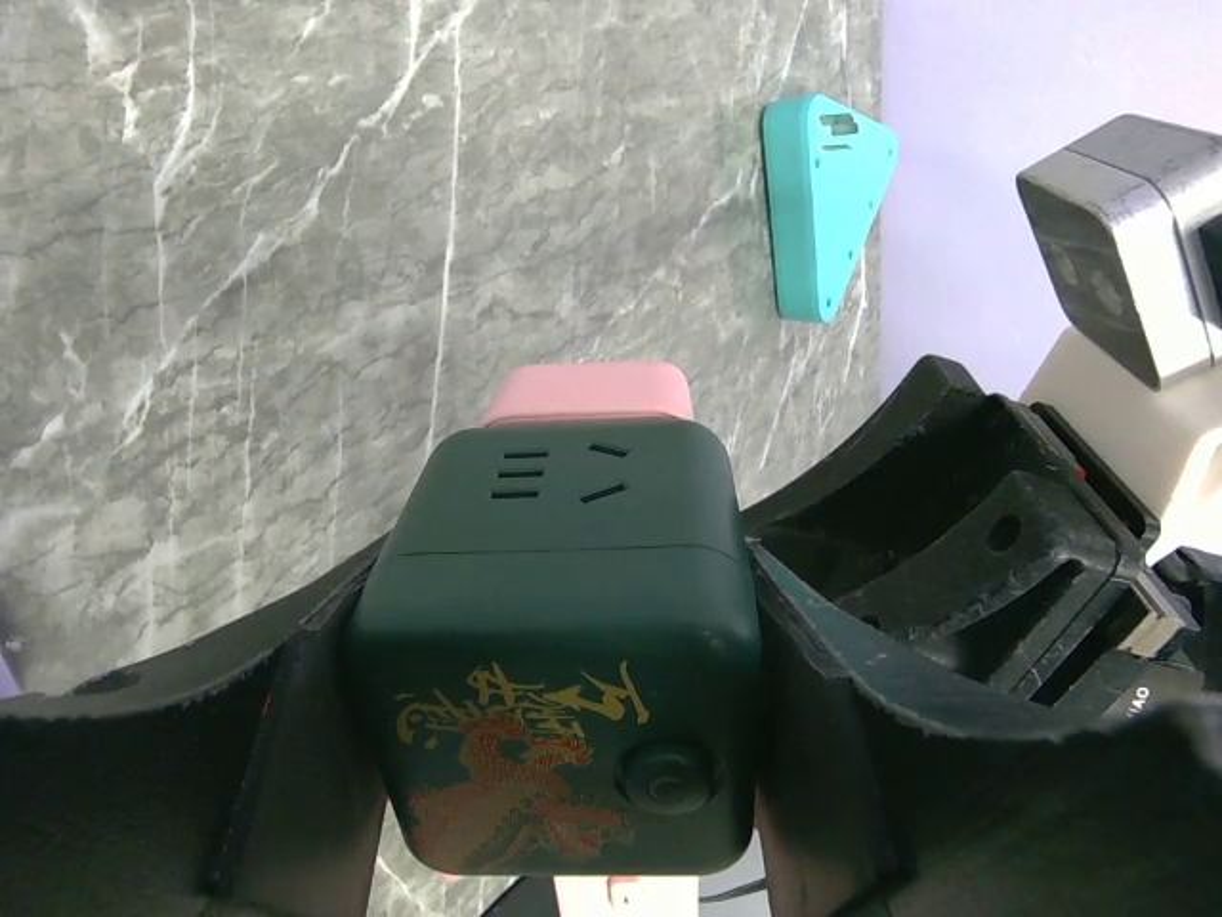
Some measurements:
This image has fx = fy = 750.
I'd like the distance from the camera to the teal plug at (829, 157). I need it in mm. 439 millimeters
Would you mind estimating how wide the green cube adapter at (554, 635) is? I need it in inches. 2.1 inches
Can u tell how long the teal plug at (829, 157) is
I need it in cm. 12.9 centimeters
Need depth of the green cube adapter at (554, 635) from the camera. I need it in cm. 9.6 centimeters
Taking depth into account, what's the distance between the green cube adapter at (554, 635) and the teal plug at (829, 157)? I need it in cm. 42.2 centimeters
